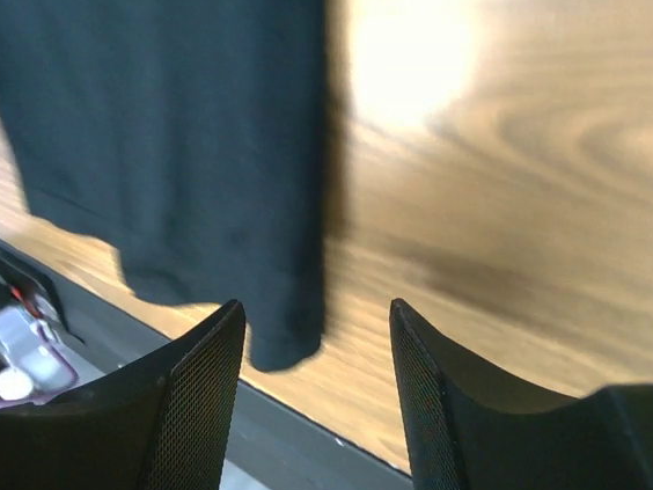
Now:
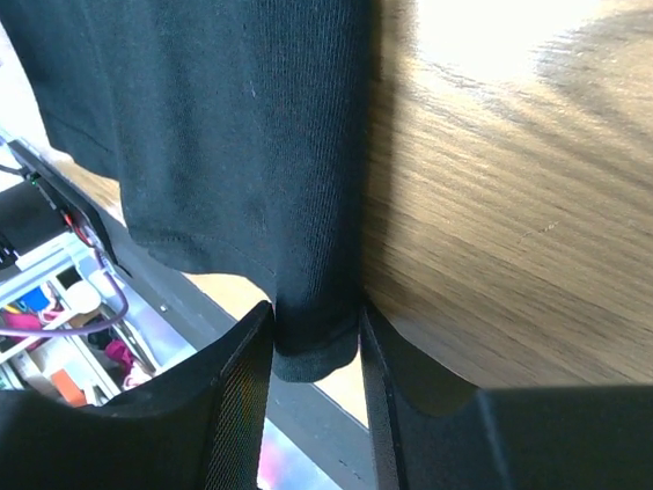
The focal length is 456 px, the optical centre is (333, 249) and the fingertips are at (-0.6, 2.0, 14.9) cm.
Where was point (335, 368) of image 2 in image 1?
[302, 358]
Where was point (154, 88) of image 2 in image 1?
[155, 152]
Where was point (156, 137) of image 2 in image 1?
[153, 189]
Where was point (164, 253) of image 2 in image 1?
[149, 291]
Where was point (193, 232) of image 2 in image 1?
[177, 268]
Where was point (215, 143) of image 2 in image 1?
[203, 191]
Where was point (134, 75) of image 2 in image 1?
[136, 144]
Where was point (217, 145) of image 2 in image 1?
[204, 193]
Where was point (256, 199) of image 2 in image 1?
[237, 231]
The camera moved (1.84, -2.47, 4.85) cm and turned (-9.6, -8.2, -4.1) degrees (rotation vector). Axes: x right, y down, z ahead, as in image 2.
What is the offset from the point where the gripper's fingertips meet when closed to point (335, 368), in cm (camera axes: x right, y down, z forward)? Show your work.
Same point in image 1: (302, 358)
Lens distortion: small
Without the rotation = (302, 358) rotated by (9.6, 8.2, 4.1) degrees = (363, 279)
Shift in y = 279 - 368 = -89 px
Pixels from centre = 279 - 249 = 30 px
Depth = (focal length * move down - pixels from centre * move ahead) / shift = (456 * (-2.47) - 30 * 4.85) / (-89) = (-1126.32 - 145.5) / (-89) = -1271.82 / (-89) = 14.3 cm
Right of the camera = (x - centre x) * depth / focal length = (335 - 333) * 14.3 / 456 = 0.1 cm
Down from the camera = (y - centre y) * depth / focal length = (368 - 249) * 14.3 / 456 = 3.7 cm
Offset = (right, down, depth) - fingertips = (0.1, 3.7, 14.3) - (-0.6, 2.0, 14.9) = (0.7, 1.7, -0.6) cm
Between the fingers? yes
